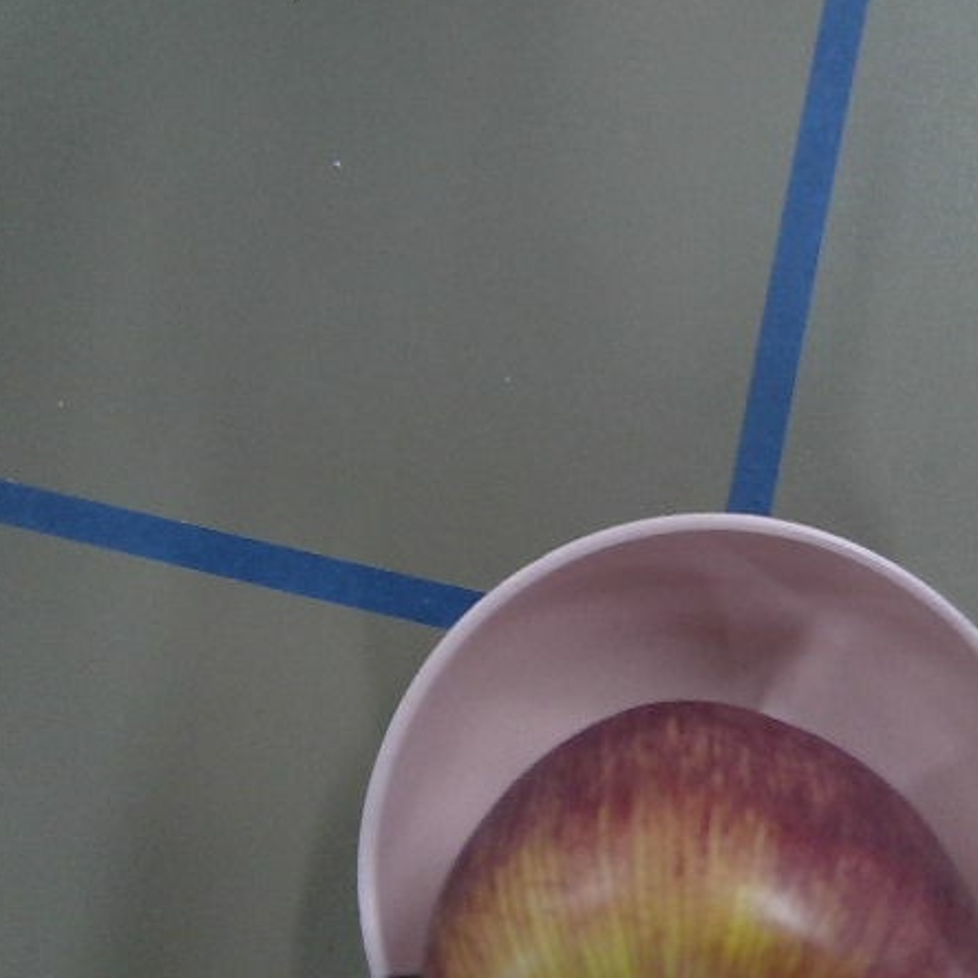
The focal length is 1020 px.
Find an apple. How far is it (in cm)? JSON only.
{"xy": [689, 840], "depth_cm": 14.9}
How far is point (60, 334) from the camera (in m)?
0.243
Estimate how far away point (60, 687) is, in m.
0.235
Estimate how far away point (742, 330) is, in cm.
23.5
